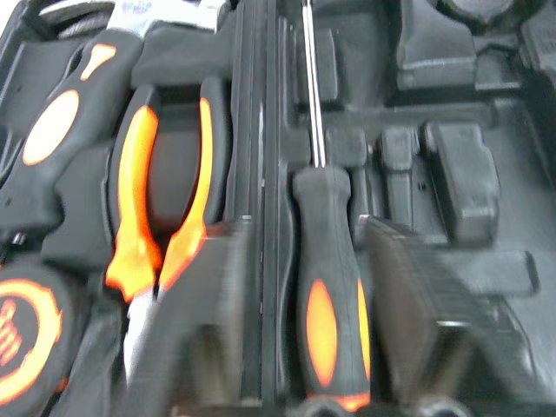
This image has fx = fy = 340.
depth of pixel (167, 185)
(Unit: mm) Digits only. 149
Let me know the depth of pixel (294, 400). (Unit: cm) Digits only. 11.1
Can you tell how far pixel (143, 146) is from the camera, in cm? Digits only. 15.3
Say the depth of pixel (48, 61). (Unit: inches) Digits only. 6.8
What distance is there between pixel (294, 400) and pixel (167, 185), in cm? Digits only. 9.7
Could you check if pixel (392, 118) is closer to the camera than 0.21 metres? yes
